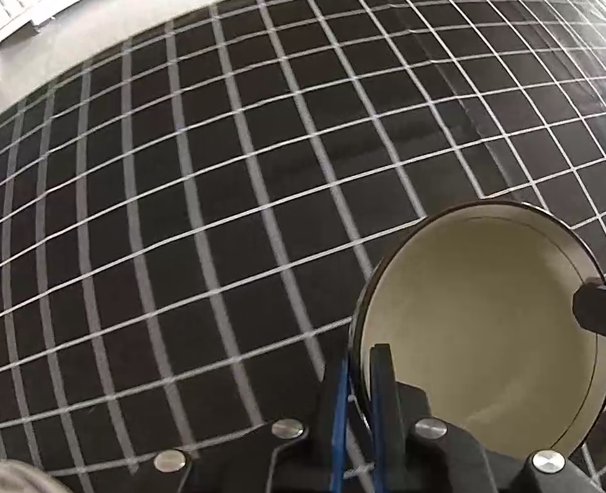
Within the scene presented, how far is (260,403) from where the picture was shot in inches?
8.07

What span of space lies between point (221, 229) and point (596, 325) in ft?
0.701

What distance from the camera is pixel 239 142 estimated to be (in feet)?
0.872

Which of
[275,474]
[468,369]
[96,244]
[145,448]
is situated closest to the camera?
[275,474]

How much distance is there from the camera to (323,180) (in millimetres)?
249

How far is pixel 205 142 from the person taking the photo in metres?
0.268

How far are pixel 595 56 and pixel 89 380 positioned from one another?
547 mm

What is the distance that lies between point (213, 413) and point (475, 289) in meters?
0.165

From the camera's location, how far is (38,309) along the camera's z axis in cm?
23.6

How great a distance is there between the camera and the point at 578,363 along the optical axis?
103 millimetres

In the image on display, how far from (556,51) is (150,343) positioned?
43.8 cm

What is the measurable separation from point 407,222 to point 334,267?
0.180ft

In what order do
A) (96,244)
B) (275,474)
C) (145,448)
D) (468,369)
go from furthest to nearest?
(96,244) > (145,448) > (468,369) > (275,474)

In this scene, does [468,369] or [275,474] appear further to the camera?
[468,369]

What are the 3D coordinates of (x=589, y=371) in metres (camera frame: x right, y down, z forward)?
(0.100, 0.045, 0.101)

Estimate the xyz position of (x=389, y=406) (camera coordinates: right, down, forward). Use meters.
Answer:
(0.019, 0.037, 0.081)

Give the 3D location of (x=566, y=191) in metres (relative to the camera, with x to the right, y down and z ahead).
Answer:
(0.195, -0.043, 0.232)

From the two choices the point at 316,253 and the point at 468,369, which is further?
the point at 316,253

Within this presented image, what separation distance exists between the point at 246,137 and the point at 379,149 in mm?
95

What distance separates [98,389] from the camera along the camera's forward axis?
0.214 metres

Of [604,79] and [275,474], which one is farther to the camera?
[604,79]

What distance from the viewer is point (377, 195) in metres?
0.243

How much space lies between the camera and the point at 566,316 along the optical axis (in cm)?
10.9
